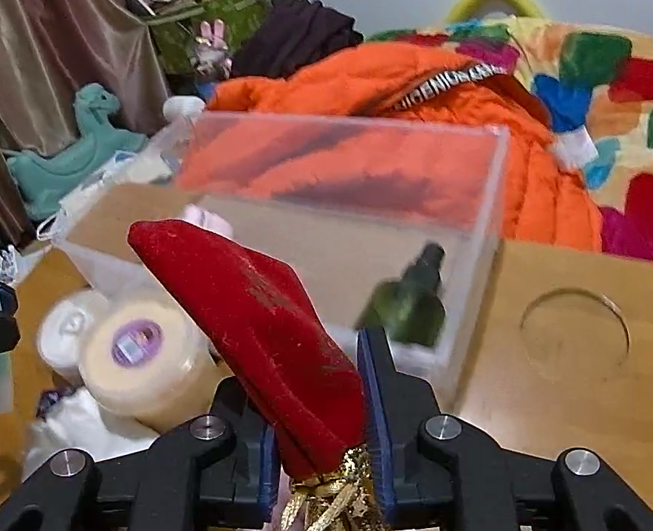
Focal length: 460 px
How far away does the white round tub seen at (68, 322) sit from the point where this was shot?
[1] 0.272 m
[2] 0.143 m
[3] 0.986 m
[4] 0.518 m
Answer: [1]
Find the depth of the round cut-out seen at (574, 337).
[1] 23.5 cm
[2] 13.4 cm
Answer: [1]
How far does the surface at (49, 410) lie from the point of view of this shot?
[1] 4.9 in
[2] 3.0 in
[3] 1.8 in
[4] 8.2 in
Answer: [4]
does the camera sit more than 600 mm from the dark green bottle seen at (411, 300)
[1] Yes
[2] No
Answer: [2]
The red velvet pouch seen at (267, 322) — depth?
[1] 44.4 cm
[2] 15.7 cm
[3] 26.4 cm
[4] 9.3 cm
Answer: [4]
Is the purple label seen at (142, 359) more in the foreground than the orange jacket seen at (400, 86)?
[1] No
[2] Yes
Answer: [2]
